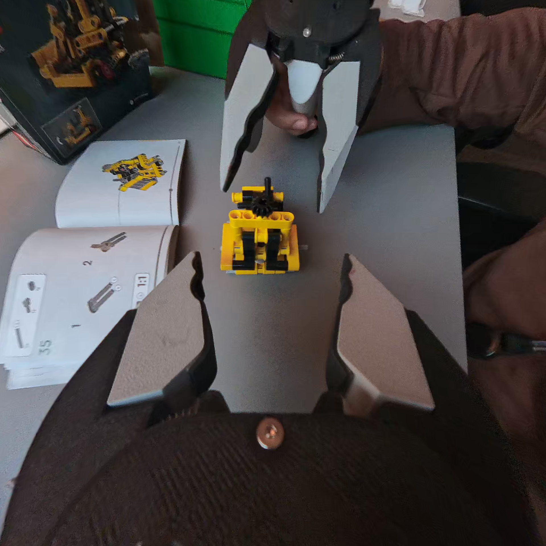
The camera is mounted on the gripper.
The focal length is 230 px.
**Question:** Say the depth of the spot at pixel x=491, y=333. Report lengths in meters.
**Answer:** approximately 0.192 m

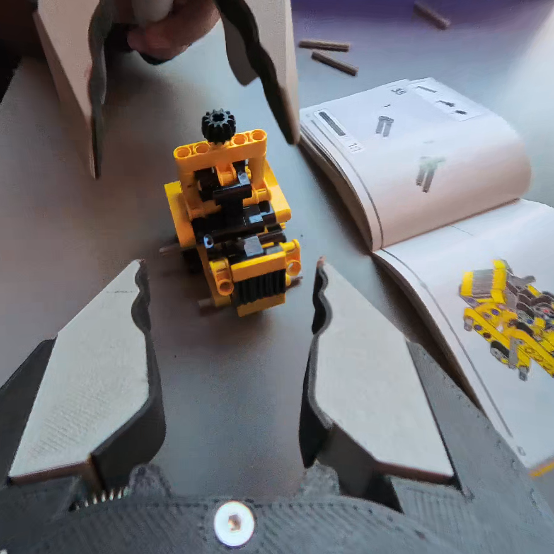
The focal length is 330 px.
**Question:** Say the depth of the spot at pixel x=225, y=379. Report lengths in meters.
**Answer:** approximately 0.155 m

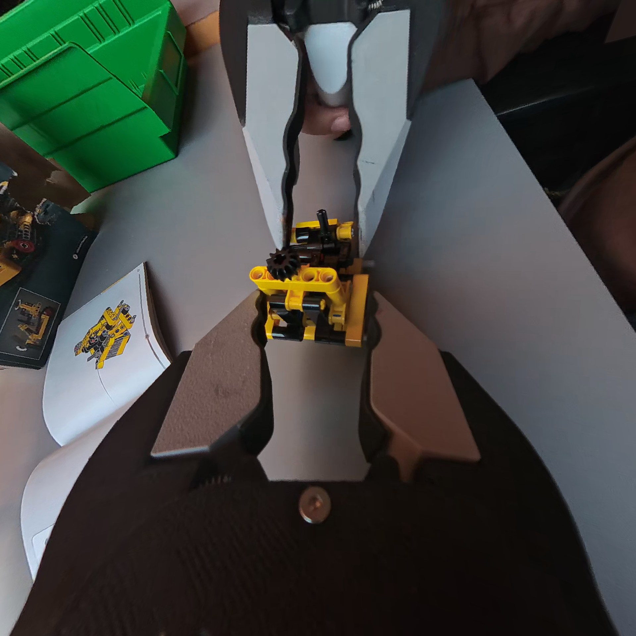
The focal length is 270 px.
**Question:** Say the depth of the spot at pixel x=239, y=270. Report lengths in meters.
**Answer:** approximately 0.205 m

